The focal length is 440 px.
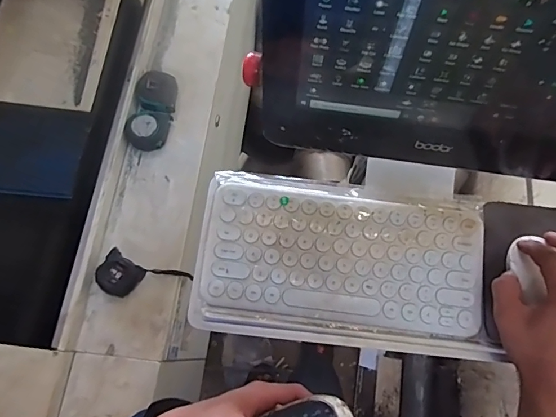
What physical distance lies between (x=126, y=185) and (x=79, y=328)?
0.269 meters

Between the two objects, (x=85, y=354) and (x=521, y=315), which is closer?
(x=521, y=315)

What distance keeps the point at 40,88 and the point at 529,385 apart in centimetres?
89.2

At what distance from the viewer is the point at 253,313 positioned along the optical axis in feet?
1.453

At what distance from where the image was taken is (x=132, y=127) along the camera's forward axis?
833 mm

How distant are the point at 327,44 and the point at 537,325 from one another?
311 mm

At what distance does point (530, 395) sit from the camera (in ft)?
1.290

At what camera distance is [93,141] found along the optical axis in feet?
2.792

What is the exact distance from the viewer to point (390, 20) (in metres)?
0.298

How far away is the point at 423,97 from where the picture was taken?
358mm

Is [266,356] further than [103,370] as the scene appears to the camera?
Yes

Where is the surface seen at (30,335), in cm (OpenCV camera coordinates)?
(-40.3, 20.7, 71.9)

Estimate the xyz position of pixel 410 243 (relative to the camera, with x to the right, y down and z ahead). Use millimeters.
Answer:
(139, 36, 454)

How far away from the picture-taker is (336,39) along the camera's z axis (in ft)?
1.048

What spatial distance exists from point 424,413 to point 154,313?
39.32 inches

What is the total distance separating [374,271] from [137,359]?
0.483 meters

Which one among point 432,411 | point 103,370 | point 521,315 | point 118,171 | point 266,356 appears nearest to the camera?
point 521,315

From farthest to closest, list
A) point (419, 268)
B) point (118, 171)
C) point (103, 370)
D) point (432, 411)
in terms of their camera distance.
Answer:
point (432, 411) → point (118, 171) → point (103, 370) → point (419, 268)

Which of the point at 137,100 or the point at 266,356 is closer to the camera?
the point at 137,100

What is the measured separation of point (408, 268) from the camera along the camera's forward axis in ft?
1.471

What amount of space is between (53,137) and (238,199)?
53.9 cm

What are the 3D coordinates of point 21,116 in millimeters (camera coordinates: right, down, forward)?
(-486, -174, 838)

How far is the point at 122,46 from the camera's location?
0.937m
